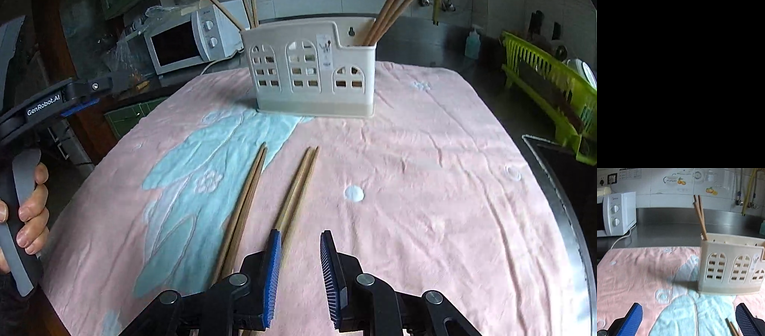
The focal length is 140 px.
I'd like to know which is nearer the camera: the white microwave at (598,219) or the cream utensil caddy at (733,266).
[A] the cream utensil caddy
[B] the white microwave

A

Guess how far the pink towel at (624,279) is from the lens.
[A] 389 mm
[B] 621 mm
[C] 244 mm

A

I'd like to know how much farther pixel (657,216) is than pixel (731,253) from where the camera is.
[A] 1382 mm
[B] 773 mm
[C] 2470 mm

B

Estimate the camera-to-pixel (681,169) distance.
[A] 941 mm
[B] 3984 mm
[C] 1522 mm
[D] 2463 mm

A

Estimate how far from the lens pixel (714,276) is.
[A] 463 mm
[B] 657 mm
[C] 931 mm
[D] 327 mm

D

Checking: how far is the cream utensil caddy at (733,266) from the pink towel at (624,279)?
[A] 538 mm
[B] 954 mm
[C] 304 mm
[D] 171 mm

C

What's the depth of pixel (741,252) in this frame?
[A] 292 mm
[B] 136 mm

A

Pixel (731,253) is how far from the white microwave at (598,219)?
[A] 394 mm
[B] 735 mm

B

